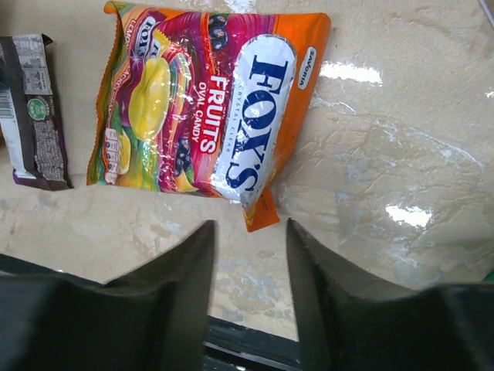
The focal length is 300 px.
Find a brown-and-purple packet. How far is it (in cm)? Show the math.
Pixel: (29, 112)
Opposite edges: (19, 35), (40, 188)
Apparent size = sqrt((40 - 19)^2 + (188 - 35)^2) = 154 px
Actual size ≈ 12.3 cm
Distance = focal length * actual size / apparent size = 300 * 12.3 / 154 = 24.0 cm
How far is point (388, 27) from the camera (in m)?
0.18
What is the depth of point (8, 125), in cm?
24.8
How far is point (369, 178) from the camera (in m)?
0.20
